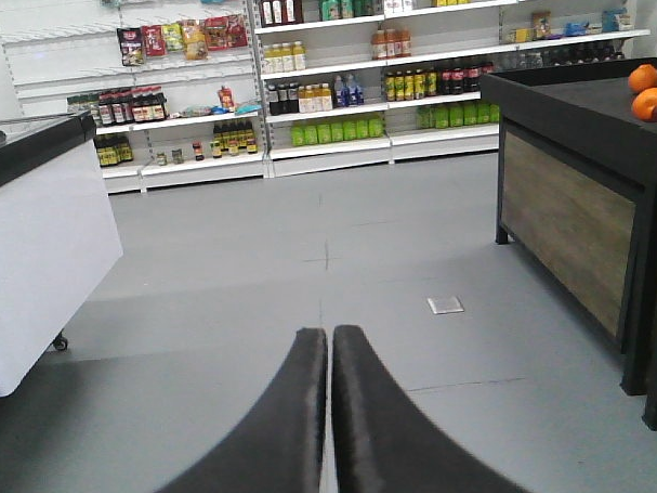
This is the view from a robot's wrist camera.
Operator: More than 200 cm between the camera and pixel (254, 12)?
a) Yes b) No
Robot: a)
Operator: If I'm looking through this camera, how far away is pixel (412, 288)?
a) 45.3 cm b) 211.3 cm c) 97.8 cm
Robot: b)
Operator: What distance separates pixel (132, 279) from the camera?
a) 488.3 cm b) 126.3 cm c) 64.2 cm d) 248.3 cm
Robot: d)
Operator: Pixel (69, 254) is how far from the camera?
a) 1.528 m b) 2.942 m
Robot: a)
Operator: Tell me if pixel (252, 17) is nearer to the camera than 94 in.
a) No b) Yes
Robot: a)
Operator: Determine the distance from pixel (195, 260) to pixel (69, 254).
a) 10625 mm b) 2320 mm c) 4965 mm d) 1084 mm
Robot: d)
